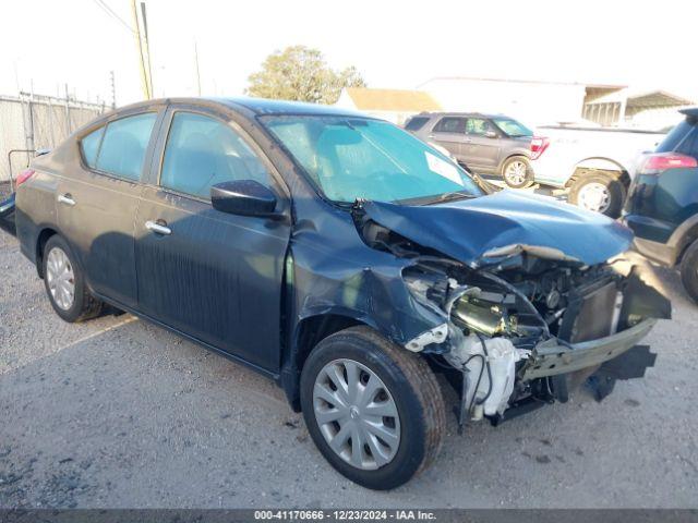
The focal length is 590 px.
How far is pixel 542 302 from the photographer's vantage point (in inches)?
123

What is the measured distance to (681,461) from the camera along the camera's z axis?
313cm

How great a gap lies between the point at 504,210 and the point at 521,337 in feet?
2.56

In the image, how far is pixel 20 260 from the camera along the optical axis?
6.89 meters

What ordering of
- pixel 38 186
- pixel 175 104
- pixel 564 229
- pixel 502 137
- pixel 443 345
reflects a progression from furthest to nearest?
pixel 502 137
pixel 38 186
pixel 175 104
pixel 564 229
pixel 443 345

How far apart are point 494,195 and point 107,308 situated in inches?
126

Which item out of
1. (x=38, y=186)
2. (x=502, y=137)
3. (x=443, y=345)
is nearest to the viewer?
(x=443, y=345)

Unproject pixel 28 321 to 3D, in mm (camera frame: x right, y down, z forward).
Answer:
(-2681, 507, 4902)

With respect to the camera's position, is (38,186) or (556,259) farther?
(38,186)

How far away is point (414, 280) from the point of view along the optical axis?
2.69m

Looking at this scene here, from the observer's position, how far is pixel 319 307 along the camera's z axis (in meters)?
2.86

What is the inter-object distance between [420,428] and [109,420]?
1.94m

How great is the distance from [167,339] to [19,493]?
73.3 inches

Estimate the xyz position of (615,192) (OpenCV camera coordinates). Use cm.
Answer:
(433, -112, 951)

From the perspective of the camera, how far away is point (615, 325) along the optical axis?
342 centimetres

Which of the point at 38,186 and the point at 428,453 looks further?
the point at 38,186

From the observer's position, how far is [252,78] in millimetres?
61750

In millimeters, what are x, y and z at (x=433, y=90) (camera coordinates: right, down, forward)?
(6295, -12711, 43594)

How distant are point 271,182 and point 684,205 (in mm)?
4120

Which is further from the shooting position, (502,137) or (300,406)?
(502,137)

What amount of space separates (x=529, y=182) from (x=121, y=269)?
432 inches

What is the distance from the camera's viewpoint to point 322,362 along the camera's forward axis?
2877 millimetres

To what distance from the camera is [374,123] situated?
4102 mm
